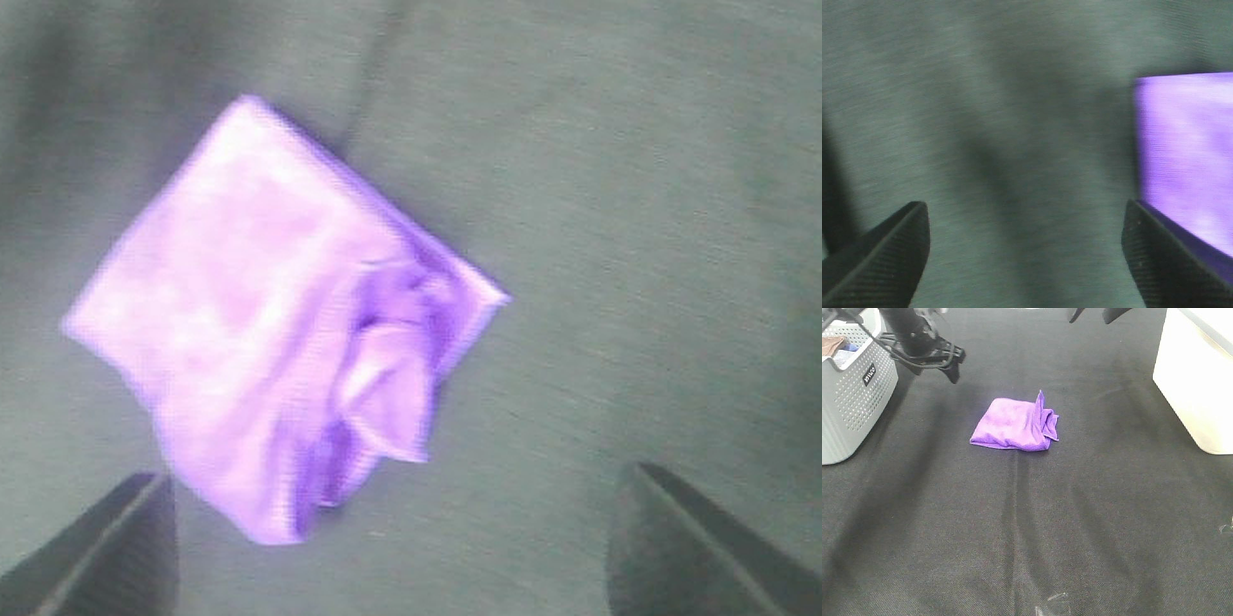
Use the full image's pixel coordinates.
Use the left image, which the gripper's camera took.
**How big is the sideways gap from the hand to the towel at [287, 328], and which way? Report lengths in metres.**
From here, 0.039 metres left.

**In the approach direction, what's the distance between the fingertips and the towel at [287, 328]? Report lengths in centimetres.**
23.6 centimetres more.

